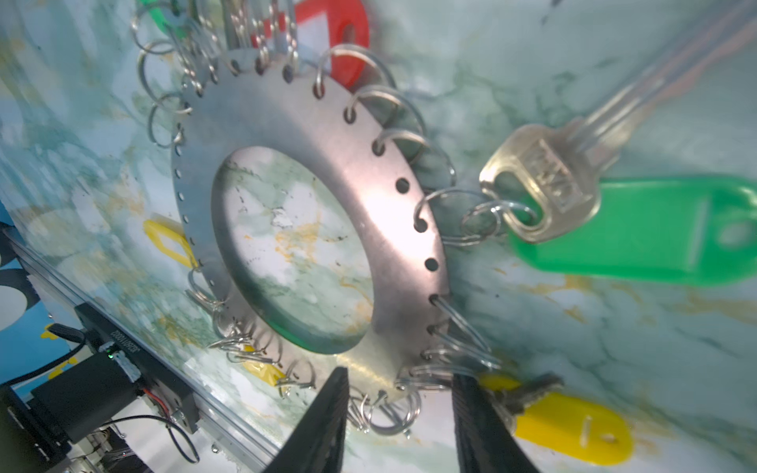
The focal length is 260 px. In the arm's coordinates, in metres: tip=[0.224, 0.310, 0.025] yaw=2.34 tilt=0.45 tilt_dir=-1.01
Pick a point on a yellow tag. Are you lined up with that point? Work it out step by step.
Yellow tag: at (566, 424)
Going straight down, the gripper lands at: (406, 362)
Gap right in the picture: about 0.054 m
Gap up in the picture: about -0.005 m
Picture right, in the arm's axes = (cos(yaw), sin(yaw)) = (cos(2.34), sin(2.34)) = (-0.696, 0.718)
Picture up, in the arm's axes = (-sin(yaw), cos(yaw)) = (-0.718, -0.696)
Move = gap right * picture right + gap up * picture up = 0.054 * (-0.696, 0.718) + (-0.005) * (-0.718, -0.696) = (-0.034, 0.042) m
New position = tip + move = (0.224, 0.310) + (-0.034, 0.042) = (0.190, 0.352) m
Distance to move = sqrt((-0.034)^2 + 0.042^2) = 0.054 m
Lined up (within 0.02 m)? 0.054 >= 0.02, so no
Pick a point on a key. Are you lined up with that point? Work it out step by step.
Key: at (558, 161)
Going straight down, the gripper lands at: (406, 362)
Gap right in the picture: about 0.037 m
Gap up in the picture: about 0.073 m
Picture right, in the arm's axes = (cos(yaw), sin(yaw)) = (cos(2.34), sin(2.34)) = (-0.696, 0.718)
Picture up, in the arm's axes = (-sin(yaw), cos(yaw)) = (-0.718, -0.696)
Move = gap right * picture right + gap up * picture up = 0.037 * (-0.696, 0.718) + 0.073 * (-0.718, -0.696) = (-0.078, -0.024) m
New position = tip + move = (0.224, 0.310) + (-0.078, -0.024) = (0.146, 0.286) m
Distance to move = sqrt((-0.078)^2 + (-0.024)^2) = 0.082 m
Lined up (within 0.02 m)? 0.082 >= 0.02, so no
